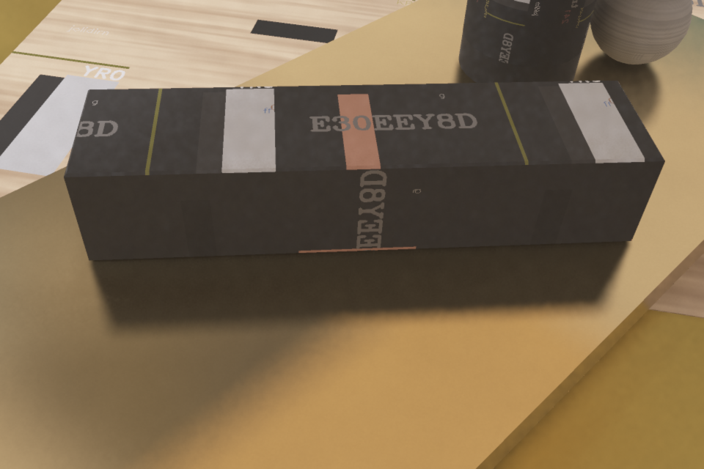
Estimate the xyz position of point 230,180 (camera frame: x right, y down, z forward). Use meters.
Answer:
(-0.037, -0.016, 0.232)

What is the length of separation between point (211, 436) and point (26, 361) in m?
0.06

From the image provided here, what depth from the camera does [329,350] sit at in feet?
0.75

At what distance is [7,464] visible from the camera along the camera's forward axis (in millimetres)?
200

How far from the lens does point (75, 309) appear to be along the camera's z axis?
0.24m

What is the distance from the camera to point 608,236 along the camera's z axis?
0.26 metres

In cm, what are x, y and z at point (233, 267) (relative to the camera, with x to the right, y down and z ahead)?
(-3.9, 1.1, 25.2)

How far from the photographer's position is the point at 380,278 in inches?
9.89

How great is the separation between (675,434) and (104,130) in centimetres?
20.1

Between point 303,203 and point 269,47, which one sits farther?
point 269,47

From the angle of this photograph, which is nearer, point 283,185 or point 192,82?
point 283,185

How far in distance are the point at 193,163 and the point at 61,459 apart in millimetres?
91

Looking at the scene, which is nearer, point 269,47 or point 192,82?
point 192,82

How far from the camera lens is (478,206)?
0.25 meters

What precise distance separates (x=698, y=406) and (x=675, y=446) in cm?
1.8

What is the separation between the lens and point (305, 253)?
0.847 feet

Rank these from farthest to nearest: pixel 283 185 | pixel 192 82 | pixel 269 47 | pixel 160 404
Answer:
pixel 269 47, pixel 192 82, pixel 283 185, pixel 160 404

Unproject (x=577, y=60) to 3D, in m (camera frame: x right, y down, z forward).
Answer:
(0.098, -0.076, 0.331)

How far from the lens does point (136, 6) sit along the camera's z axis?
1.320ft

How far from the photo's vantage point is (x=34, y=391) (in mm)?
216

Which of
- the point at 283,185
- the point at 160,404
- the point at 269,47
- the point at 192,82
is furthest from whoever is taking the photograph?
the point at 269,47

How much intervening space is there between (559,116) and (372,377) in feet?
0.36

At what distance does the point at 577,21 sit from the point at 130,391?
224mm
